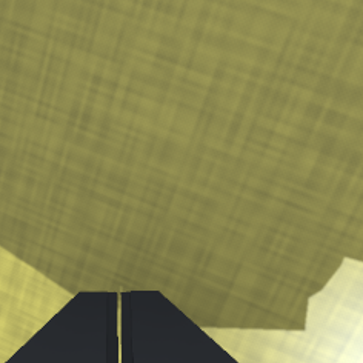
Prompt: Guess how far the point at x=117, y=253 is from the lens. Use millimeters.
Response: 136 millimeters.

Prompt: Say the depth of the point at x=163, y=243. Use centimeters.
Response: Around 13.3 centimeters.

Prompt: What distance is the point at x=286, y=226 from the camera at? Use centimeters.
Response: 12.6 centimeters, roughly.

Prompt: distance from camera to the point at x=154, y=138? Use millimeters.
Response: About 127 millimeters.

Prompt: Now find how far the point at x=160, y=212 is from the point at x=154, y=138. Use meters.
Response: 0.016 meters

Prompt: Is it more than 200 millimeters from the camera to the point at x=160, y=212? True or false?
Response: false

